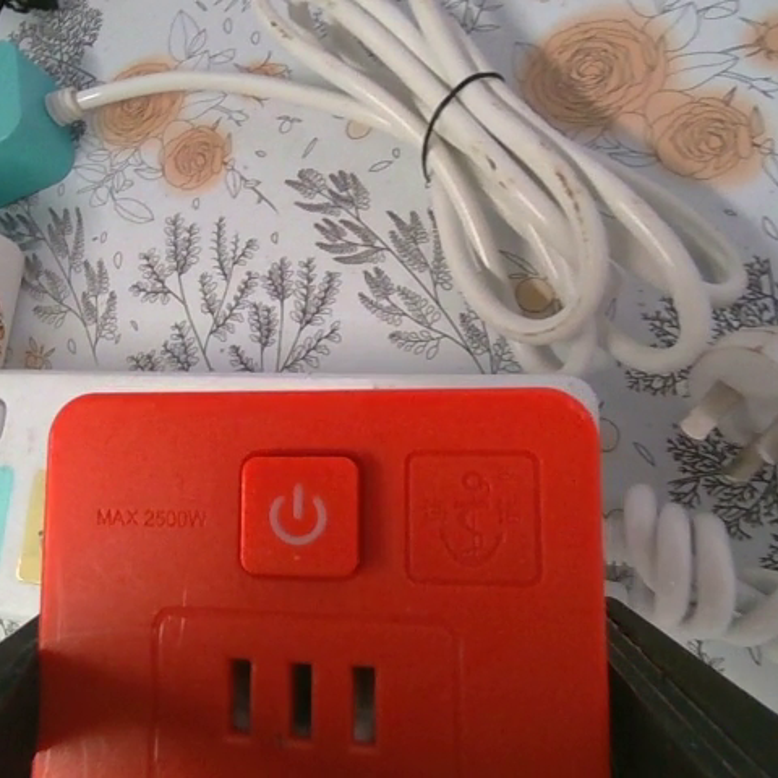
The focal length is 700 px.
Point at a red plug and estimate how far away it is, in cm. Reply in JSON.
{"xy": [321, 553], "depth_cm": 6.8}
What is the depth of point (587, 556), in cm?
6.6
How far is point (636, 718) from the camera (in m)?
0.07
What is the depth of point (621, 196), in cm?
16.7
